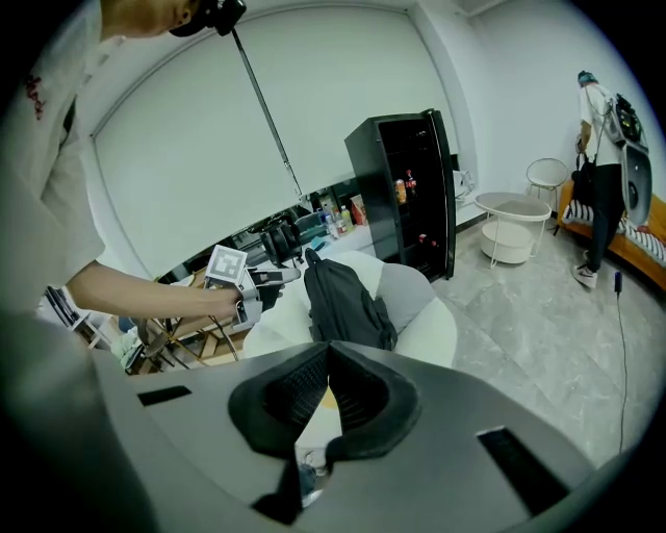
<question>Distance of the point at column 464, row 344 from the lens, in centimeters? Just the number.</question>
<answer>62.0</answer>
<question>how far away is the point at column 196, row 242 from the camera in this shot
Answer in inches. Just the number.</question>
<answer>42.9</answer>
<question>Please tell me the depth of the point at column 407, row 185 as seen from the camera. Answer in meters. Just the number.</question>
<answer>0.819</answer>
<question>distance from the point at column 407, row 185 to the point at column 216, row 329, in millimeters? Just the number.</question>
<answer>1730</answer>
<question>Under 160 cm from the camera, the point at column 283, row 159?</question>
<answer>yes</answer>
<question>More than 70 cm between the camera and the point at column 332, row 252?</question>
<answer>yes</answer>
